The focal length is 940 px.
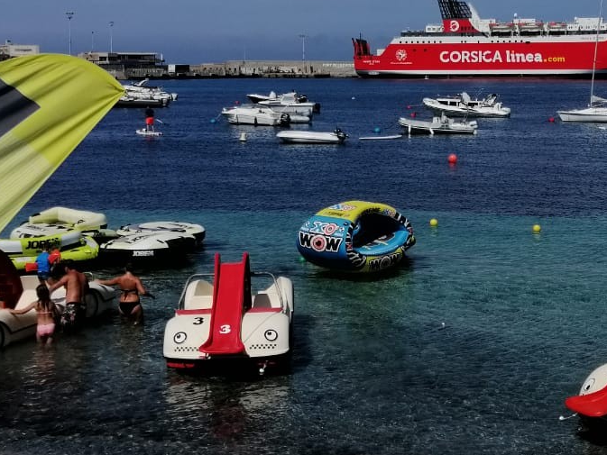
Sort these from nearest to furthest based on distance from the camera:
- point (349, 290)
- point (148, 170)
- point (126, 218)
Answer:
point (349, 290)
point (126, 218)
point (148, 170)

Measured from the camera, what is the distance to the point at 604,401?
42.7 feet

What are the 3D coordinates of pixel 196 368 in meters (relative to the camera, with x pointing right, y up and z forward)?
(-1.85, -2.49, 17.52)

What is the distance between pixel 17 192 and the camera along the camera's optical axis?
14.9 ft

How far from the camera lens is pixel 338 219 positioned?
24852 millimetres

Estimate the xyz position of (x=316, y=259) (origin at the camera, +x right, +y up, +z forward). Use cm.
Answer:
(38, -84, 2508)

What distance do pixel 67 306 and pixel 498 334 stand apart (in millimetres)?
8861

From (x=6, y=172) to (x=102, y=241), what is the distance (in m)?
23.4

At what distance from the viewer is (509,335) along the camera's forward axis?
1919 centimetres

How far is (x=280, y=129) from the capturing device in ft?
259

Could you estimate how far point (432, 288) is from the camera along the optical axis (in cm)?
2397

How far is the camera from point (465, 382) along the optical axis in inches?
643

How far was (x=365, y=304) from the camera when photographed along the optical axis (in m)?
22.4

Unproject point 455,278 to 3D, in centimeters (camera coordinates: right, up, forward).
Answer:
(409, -139, 2511)

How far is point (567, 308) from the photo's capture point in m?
21.2

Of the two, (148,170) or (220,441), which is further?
(148,170)

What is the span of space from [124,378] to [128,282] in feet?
14.1

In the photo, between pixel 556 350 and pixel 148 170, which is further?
pixel 148 170

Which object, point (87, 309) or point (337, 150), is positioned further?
point (337, 150)

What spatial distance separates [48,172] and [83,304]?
16.6 m

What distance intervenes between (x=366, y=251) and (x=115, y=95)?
2061 centimetres

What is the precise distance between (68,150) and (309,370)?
1341cm

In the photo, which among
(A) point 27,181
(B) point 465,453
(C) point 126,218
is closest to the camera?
(A) point 27,181
